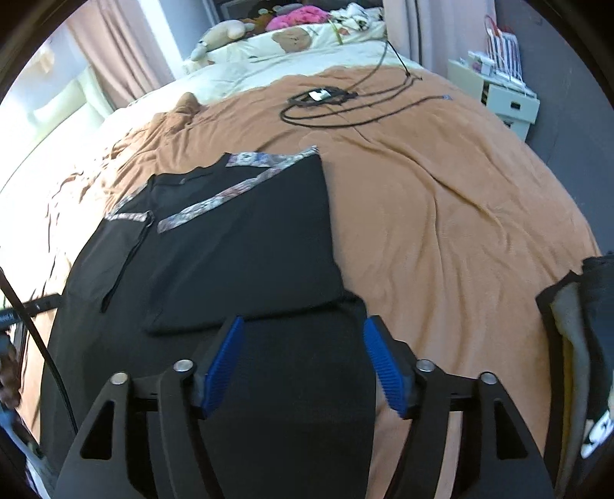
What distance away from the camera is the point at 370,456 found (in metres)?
0.123

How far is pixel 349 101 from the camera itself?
420 mm

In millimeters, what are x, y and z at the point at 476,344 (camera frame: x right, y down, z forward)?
(152, 76, 154)

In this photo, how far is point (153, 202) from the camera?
37.4 centimetres

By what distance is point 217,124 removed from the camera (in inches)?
19.17

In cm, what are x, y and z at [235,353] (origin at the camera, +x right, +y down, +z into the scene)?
(-2.9, 4.3, 9.8)

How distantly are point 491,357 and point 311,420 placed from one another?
16.0 centimetres

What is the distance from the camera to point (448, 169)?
260 mm

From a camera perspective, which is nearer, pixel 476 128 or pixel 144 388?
pixel 144 388

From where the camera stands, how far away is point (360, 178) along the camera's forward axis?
296 mm

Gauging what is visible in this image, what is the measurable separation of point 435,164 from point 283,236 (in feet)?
0.749

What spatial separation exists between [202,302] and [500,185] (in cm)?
39.9

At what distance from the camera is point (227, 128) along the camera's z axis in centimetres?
46.3

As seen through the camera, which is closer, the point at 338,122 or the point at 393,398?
the point at 393,398

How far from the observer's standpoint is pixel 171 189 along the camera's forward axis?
0.379 meters

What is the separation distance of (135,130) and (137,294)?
76.2 cm

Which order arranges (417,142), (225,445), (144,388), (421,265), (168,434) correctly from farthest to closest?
(417,142), (421,265), (225,445), (144,388), (168,434)

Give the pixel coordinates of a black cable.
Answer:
(330, 104)
